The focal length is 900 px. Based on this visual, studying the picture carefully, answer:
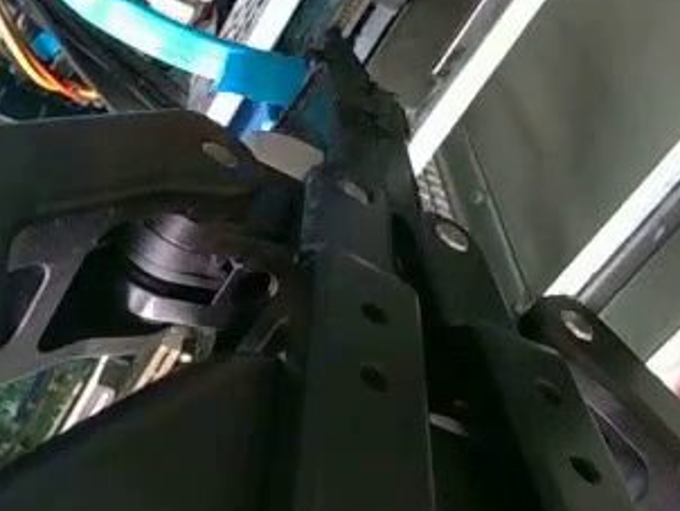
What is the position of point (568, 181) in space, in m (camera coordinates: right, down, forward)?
(0.062, -0.020, 0.245)

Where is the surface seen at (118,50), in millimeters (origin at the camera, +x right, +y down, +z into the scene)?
(-65, -60, 254)

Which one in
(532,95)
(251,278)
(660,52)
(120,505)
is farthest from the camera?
(532,95)

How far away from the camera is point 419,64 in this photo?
6.78 inches

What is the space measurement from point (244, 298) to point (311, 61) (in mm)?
65

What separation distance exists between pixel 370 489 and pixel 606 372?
52 millimetres

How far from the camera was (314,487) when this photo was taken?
0.07 meters

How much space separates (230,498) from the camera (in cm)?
7.2

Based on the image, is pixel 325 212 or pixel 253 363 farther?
pixel 325 212

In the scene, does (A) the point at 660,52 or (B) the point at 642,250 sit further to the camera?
(A) the point at 660,52

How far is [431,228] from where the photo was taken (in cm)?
12.7

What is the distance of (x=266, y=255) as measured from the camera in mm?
108

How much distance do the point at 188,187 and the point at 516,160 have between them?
0.19 meters

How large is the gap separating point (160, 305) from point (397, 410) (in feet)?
0.12

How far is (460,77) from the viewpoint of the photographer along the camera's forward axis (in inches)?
6.81

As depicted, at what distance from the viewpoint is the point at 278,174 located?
0.12 metres

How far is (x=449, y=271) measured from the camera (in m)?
0.12

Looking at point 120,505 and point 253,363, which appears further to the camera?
point 253,363

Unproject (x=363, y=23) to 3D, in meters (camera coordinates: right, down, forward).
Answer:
(0.004, -0.044, 0.166)

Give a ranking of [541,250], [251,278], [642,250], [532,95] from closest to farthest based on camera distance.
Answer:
[251,278] < [642,250] < [541,250] < [532,95]

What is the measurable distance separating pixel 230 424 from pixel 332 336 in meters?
0.01

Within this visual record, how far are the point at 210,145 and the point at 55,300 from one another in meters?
0.03

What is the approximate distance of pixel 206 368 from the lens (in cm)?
8.4
